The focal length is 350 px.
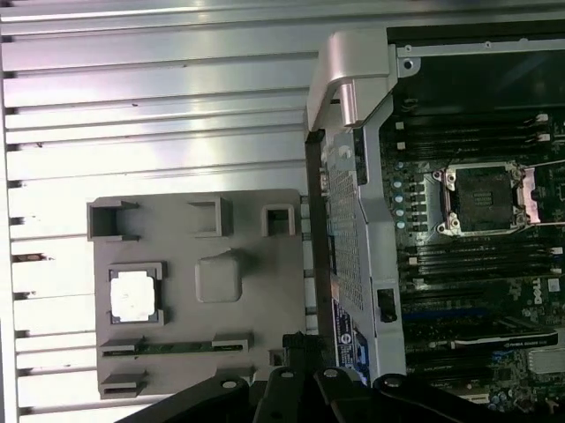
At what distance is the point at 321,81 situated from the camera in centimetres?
23.9

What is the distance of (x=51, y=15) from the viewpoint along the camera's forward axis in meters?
0.377

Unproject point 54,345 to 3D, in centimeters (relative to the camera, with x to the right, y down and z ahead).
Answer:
(-24.1, 13.7, 36.5)

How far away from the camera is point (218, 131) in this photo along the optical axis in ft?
1.235

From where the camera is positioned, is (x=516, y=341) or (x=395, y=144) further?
(x=395, y=144)

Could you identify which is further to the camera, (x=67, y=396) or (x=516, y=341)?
(x=67, y=396)

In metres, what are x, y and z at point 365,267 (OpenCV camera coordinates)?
(0.052, 0.032, 0.218)

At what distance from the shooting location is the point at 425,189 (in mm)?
361

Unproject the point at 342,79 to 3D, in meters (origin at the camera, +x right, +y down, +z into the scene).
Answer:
(0.037, -0.084, 0.214)

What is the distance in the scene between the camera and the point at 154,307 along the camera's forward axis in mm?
348

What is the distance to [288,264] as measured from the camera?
369mm

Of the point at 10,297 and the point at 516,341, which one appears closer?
the point at 516,341

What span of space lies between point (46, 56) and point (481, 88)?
17.24 inches

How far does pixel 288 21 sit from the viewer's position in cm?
38.2

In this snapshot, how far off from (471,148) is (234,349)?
319 millimetres

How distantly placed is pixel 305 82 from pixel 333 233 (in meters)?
0.172

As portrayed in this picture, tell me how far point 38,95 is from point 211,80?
187 millimetres

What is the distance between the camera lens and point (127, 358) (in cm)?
33.9

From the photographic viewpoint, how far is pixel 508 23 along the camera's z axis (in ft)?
0.699

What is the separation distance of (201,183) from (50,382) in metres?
0.263

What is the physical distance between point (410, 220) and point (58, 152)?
380 mm
